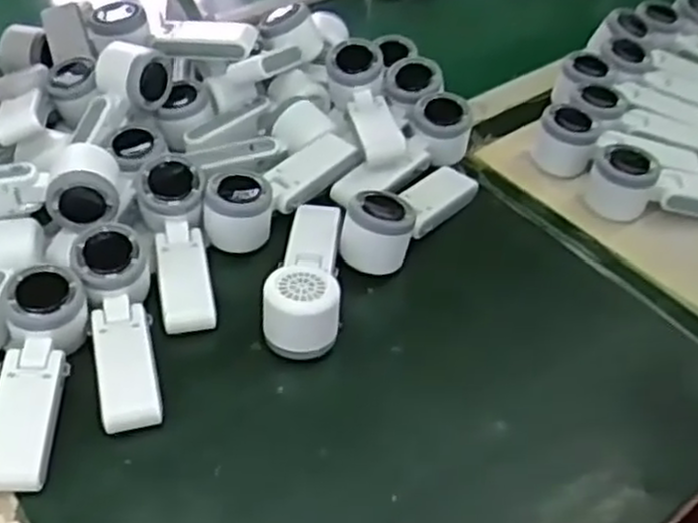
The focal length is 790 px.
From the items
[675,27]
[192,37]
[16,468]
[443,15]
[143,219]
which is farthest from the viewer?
[443,15]

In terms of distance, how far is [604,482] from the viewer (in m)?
0.54

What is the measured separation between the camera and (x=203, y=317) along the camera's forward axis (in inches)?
24.10

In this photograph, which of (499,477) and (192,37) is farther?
(192,37)

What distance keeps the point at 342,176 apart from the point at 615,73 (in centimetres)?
32.8

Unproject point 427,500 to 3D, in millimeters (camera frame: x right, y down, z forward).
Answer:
(52, 158, 521)

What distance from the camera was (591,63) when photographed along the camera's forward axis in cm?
85.0

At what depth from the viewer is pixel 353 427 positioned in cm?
57.0

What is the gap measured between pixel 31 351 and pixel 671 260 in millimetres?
603

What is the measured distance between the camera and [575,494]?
529 millimetres

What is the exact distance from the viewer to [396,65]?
82.0cm

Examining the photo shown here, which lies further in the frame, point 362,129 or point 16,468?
point 362,129

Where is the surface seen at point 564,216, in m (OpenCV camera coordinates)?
(0.206, -0.043, 0.761)

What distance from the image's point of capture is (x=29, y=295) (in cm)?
56.6

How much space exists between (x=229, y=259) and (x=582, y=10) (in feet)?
2.73

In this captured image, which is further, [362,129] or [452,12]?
[452,12]

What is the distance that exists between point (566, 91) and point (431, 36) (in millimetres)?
381

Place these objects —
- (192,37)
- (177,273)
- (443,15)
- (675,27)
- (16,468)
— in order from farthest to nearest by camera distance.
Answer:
1. (443,15)
2. (675,27)
3. (192,37)
4. (177,273)
5. (16,468)

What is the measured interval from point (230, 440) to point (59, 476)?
116 mm

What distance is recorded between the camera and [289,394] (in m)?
0.59

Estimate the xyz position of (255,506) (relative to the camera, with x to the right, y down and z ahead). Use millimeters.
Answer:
(-62, 163, 520)

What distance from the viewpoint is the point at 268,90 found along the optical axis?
32.23 inches

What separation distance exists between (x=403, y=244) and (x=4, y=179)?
0.33 m
